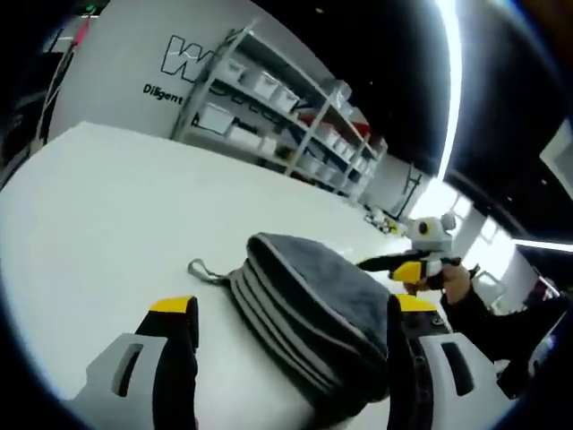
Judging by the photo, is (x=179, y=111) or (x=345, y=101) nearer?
(x=179, y=111)

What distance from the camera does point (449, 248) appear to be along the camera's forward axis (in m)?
0.26

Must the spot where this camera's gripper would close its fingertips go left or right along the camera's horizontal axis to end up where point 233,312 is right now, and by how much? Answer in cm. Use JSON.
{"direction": "left", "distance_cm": 5.1}

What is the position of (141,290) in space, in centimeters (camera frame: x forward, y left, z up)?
(11.7, 12.8, -6.5)

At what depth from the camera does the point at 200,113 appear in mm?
1672

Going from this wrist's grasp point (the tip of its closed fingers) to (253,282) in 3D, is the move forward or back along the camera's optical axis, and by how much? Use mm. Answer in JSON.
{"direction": "forward", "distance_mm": 31}

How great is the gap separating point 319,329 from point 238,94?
8.715 ft

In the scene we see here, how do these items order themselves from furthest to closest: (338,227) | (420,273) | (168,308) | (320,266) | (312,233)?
1. (338,227)
2. (312,233)
3. (420,273)
4. (320,266)
5. (168,308)

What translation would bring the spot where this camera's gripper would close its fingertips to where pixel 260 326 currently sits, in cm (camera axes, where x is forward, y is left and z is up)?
(1.6, 2.3, -4.5)

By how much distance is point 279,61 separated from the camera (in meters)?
1.69

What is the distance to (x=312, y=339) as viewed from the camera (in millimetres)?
112

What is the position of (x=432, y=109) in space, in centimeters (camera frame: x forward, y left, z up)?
(251.2, -282.2, 207.1)

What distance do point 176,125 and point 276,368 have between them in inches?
96.54

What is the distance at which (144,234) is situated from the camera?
17.3 centimetres

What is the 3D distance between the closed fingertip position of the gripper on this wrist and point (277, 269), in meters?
0.03

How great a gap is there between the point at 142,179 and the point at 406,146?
20.501 feet

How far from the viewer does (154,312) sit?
0.08 m

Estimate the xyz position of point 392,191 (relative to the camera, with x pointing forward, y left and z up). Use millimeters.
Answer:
(5369, -3251, 744)

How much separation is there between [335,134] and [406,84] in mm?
1868

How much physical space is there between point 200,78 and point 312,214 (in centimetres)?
219.7

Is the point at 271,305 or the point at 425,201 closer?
the point at 271,305

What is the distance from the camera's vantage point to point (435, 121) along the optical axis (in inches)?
109.39

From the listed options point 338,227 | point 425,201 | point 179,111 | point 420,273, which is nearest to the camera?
point 420,273

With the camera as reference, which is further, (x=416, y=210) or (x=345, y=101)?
(x=416, y=210)

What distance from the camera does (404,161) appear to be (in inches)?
204.54

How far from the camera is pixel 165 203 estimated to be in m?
0.25

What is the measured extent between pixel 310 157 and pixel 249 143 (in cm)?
128.7
